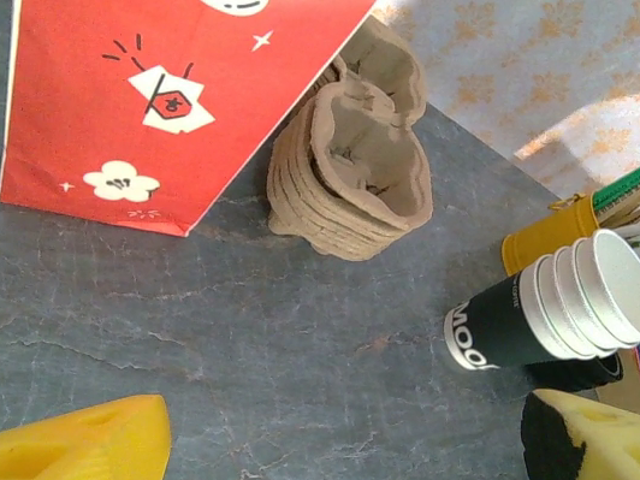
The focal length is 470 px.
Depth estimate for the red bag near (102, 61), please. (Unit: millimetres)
It's 186 mm away.
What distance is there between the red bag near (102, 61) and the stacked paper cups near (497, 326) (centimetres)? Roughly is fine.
Approximately 34 cm.
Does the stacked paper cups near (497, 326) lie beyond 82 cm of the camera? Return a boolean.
False
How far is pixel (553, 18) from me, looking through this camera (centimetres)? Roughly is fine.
53 cm.
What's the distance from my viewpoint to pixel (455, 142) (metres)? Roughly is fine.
I'd say 0.60 m.
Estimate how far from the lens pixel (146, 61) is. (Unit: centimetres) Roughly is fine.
19 cm from the camera.
